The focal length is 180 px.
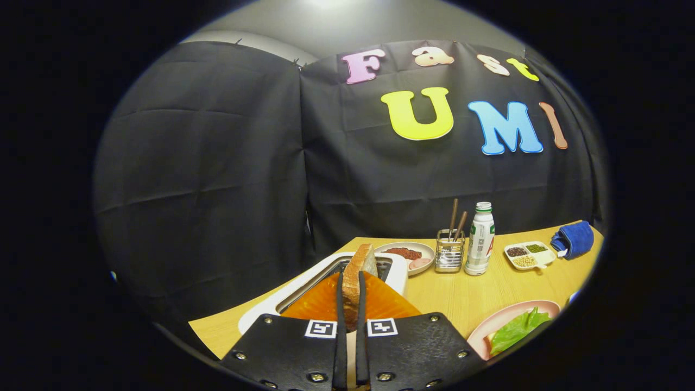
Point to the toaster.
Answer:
(396, 273)

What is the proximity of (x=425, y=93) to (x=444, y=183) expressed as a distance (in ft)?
1.569

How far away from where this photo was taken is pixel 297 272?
0.827 metres

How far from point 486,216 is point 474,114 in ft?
1.878

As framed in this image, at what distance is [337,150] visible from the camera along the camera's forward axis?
81.0 centimetres

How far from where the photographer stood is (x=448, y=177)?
0.633 metres

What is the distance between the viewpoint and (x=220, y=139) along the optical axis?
507 mm

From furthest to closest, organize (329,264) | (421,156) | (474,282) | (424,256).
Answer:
1. (421,156)
2. (424,256)
3. (474,282)
4. (329,264)

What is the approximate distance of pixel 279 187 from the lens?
30.06 inches

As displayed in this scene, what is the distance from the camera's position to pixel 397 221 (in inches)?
29.06

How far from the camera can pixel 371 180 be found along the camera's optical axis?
76.5cm

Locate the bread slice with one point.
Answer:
(355, 276)

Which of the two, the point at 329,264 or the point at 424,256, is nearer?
the point at 329,264

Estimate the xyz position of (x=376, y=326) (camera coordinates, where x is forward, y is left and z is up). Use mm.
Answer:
(63, -11, -66)

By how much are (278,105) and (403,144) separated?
661 mm

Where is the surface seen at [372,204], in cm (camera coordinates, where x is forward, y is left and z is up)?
(77.6, -8.5, -0.8)

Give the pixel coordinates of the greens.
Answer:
(516, 329)

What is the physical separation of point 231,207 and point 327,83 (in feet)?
2.913

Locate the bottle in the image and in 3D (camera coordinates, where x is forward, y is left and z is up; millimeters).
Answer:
(481,239), at (314, -285, -94)

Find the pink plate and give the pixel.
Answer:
[491, 322]

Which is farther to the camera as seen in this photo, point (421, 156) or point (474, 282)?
point (421, 156)

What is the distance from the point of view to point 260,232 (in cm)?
67.5
